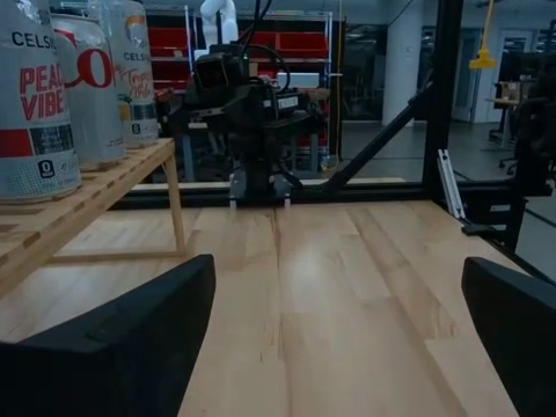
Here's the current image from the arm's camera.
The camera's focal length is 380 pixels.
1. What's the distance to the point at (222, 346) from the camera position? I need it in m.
Around 0.365 m
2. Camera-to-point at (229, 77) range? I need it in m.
Around 0.593 m
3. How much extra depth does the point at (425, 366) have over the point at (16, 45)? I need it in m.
Around 0.095 m
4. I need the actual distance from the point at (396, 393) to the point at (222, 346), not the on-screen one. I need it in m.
Around 0.165 m
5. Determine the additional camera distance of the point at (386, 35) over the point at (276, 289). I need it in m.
Around 4.224 m
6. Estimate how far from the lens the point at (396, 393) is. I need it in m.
Around 0.298 m
